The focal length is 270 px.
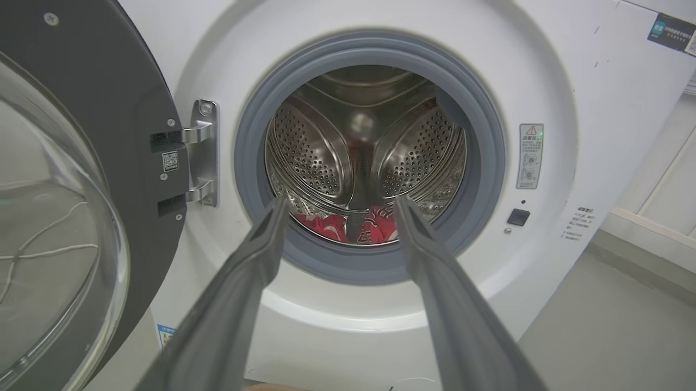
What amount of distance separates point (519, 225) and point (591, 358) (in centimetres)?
75.0

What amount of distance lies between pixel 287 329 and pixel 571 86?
1.677ft

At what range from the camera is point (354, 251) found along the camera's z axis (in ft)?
1.57

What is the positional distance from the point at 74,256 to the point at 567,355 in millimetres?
1090

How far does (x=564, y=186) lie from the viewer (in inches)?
12.59

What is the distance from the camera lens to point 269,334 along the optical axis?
1.514 feet

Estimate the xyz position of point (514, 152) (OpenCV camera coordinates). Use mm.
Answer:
(204, -45, 320)

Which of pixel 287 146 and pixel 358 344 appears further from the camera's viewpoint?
pixel 287 146

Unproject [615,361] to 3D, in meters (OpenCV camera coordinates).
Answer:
(0.788, 0.503, 0.732)

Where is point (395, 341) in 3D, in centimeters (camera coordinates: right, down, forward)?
(8.3, 25.6, 44.8)

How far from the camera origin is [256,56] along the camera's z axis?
295mm

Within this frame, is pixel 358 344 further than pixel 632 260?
No

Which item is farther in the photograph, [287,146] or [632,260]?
[632,260]

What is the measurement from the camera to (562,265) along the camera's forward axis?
36.1 centimetres

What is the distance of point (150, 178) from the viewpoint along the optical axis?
27.0 centimetres

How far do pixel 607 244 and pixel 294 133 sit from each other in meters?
1.60

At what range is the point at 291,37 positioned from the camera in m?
0.28

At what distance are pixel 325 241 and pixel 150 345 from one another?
0.45m

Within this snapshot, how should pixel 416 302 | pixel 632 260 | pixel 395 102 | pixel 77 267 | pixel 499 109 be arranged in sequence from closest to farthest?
pixel 77 267, pixel 499 109, pixel 416 302, pixel 395 102, pixel 632 260

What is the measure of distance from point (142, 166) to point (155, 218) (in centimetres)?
6.3

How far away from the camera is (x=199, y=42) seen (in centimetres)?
27.6

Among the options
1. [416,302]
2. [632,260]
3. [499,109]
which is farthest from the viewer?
[632,260]

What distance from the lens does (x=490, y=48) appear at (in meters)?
0.27
